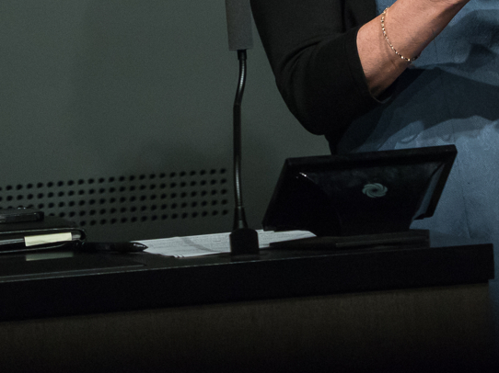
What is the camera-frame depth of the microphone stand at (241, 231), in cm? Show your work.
Edges: (237, 49), (252, 254)
Real span across the line of sight ≈ 21.1 cm
Span in pixels = √((252 - 237)² + (254 - 49)²) = 206 px
Focal length ≈ 5430 px
Distance = focal length · real span / span in pixels = 5430 · 21.1 / 206 = 556.2 cm
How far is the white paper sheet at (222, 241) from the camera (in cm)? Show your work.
Edges: (144, 250), (313, 235)
Real span across the line of sight ≈ 17.9 cm
Span in pixels = √((313 - 144)² + (250 - 235)²) = 170 px
Distance = focal length · real span / span in pixels = 5430 · 17.9 / 170 = 571.7 cm
